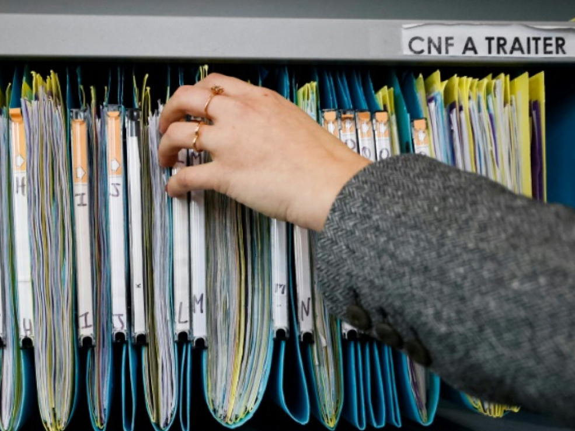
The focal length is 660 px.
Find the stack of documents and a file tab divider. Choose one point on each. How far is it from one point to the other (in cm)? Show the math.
Stack of documents: at (45, 247), depth ≈ 48.1 cm
File tab divider: at (82, 228), depth ≈ 47.9 cm
Gap across the image ≈ 3.1 cm
Depth gap = 48.1 - 47.9 = 0.2 cm
Straight-line distance = sqrt(gap across the image^2 + depth gap^2) = sqrt(3.1^2 + 0.2^2) = 3.1 cm
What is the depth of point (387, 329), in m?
0.395
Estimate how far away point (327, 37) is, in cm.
49.0
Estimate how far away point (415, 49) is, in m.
0.497
